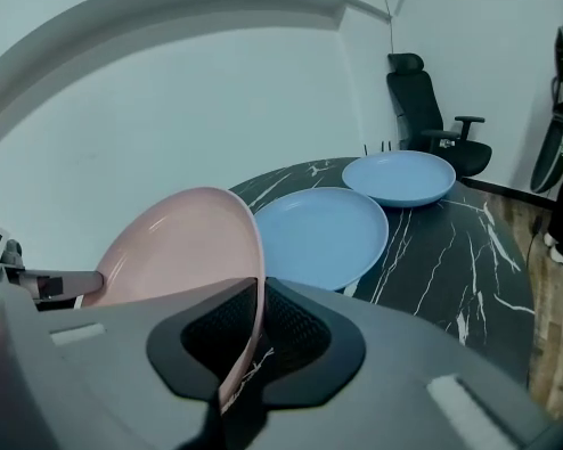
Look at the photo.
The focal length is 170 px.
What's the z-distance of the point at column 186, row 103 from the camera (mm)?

Close to 426 mm.

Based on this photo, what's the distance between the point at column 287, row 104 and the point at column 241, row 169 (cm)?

Roughly 35.6 cm in a straight line.

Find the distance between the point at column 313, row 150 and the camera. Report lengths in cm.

About 78.7 cm from the camera.

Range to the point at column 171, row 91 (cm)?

38.4 cm from the camera.

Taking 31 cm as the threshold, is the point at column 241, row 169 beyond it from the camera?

Yes

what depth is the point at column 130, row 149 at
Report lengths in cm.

38.7 cm.

